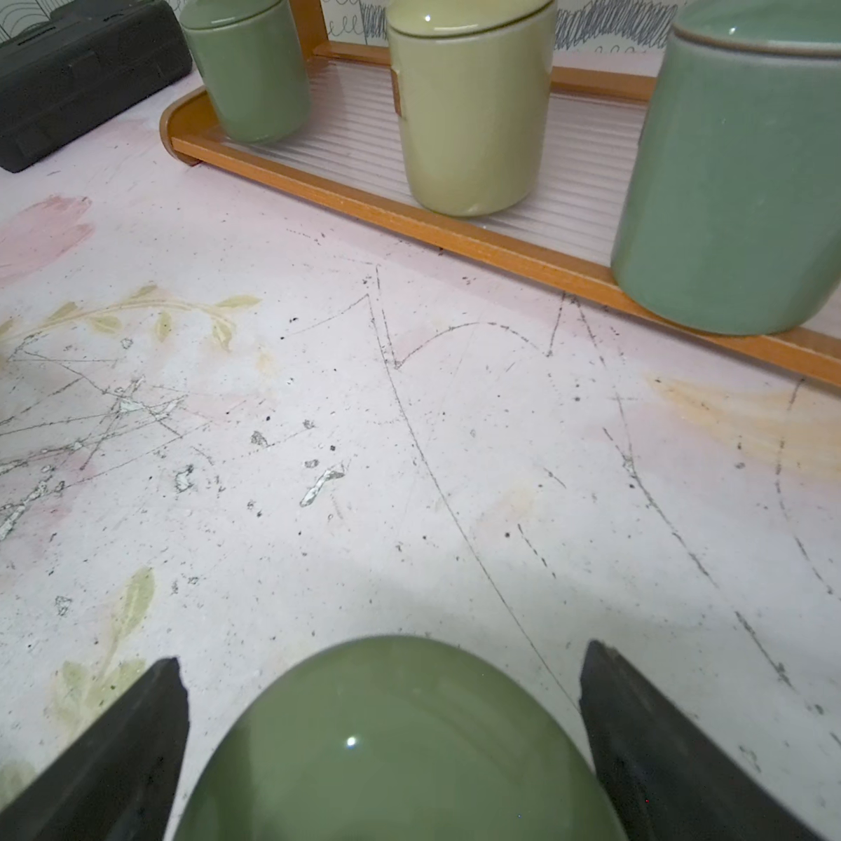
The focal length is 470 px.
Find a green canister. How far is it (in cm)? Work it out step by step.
Location: (240, 33)
Endpoints: (202, 78), (301, 53)
Apparent size = sqrt((301 - 202)^2 + (78 - 53)^2) = 102 px
Real size ≈ 7.2 cm
Depth = focal length * real size / apparent size = 470 * 7.2 / 102 = 33.2 cm
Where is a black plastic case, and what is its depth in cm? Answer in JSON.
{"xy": [24, 94], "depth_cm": 43.6}
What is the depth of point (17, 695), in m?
0.176
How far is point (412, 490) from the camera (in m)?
0.193
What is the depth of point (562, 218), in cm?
25.6
